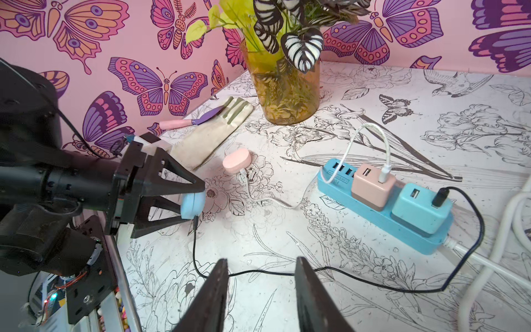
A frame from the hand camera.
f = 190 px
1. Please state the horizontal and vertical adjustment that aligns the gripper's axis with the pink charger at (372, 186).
12.9 cm to the right, 3.3 cm down
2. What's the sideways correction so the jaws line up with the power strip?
15.1 cm to the right
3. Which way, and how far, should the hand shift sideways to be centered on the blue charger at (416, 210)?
16.0 cm to the right
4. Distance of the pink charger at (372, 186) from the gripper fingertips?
18.1 cm
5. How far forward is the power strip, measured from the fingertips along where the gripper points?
13.2 cm
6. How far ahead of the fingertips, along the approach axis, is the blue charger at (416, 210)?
9.1 cm
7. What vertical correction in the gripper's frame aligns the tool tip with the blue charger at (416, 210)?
4.0 cm down
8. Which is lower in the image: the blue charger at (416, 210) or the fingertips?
the fingertips
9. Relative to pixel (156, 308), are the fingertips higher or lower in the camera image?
higher
